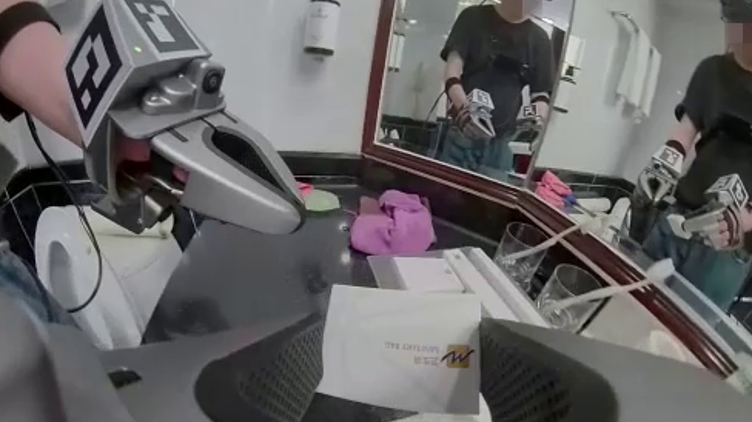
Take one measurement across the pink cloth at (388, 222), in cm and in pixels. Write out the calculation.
True size ≈ 14.6 cm
Opposite edges: (355, 222), (430, 222)
Size in the image = 430 - 355 = 75 px
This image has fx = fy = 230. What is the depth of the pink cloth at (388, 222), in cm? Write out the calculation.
Depth = focal length * true size / size in the image = 230 * 14.6 / 75 = 44.8 cm
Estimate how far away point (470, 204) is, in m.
0.48
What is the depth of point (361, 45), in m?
0.46
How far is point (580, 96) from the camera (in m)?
0.76
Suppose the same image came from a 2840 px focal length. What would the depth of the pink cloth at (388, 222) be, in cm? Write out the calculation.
Depth = focal length * true size / size in the image = 2840 * 14.6 / 75 = 552.9 cm
